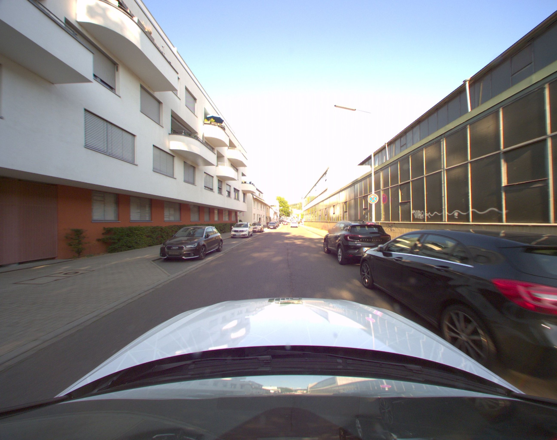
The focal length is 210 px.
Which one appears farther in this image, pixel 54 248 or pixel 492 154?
pixel 54 248

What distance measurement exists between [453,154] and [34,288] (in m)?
12.6

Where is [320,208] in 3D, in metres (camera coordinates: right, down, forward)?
(6.44, -1.75, 35.64)

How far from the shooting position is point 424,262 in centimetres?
288

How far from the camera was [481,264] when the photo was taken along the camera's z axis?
221cm

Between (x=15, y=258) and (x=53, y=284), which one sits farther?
(x=15, y=258)

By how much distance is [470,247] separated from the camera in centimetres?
241

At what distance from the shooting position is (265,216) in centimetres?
5652

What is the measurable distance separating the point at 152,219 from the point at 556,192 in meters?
17.8

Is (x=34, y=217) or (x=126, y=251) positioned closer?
(x=34, y=217)

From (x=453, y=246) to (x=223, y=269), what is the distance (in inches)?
243

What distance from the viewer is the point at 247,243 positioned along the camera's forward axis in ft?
49.5

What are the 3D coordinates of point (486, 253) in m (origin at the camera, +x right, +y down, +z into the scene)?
(2.11, 0.35, 2.15)

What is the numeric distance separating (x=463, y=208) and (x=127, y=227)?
607 inches

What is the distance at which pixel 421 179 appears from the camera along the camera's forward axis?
349 inches

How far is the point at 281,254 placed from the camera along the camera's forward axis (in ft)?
30.9

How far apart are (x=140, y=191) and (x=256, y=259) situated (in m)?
7.86

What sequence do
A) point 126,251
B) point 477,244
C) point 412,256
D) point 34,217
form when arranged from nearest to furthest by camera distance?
point 477,244
point 412,256
point 34,217
point 126,251

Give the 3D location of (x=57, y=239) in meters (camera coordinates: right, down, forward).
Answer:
(-9.34, 0.86, 8.66)

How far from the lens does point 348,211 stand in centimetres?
1951

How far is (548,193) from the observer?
15.2ft

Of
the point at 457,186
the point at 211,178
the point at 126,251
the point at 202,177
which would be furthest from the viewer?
the point at 211,178

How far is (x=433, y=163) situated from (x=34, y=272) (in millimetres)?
14464
